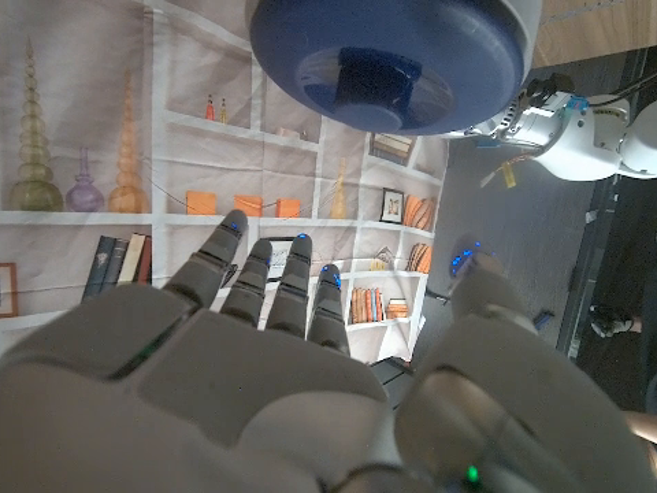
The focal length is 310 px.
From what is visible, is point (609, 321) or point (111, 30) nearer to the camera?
point (111, 30)

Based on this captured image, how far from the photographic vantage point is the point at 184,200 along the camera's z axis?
0.544 meters

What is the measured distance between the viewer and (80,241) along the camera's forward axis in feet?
1.478

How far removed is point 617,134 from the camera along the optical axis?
49.4 centimetres

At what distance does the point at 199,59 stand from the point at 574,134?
1.997ft

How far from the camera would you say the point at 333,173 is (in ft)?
2.498

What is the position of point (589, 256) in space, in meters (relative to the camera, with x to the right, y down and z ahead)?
(1.303, 0.051, 1.609)

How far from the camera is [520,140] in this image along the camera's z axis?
505 millimetres

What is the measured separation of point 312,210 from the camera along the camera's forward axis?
0.737 metres

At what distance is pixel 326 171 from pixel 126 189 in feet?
1.390

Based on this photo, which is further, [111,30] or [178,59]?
[178,59]

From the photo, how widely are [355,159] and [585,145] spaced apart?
45.1cm

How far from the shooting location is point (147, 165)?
497mm

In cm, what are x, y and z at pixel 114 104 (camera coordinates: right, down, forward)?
(-32.7, -19.9, 45.7)

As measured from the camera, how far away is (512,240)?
137.0 centimetres

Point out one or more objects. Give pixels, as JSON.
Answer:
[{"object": "lid", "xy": [388, 58]}]

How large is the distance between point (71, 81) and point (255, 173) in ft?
0.998

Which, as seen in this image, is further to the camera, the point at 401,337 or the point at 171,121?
the point at 401,337
